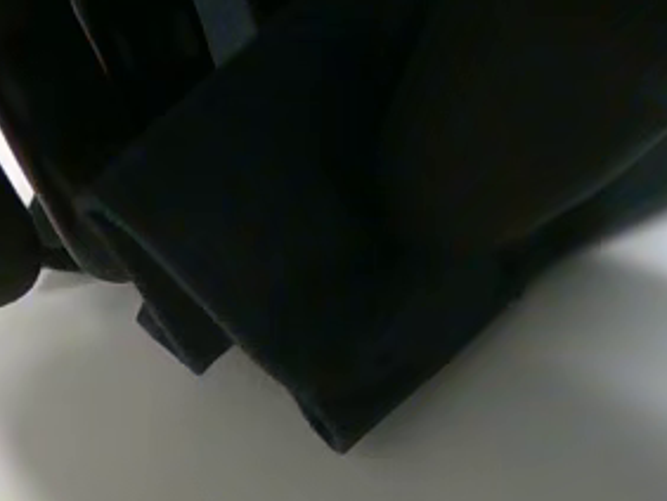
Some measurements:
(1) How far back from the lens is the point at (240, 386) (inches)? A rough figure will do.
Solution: 6
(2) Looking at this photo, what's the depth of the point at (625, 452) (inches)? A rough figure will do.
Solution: 5
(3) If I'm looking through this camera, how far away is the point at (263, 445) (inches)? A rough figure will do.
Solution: 5
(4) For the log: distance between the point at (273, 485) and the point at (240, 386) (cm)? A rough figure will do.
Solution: 2
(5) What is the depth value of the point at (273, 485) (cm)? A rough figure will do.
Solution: 13
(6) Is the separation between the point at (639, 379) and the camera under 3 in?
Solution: no
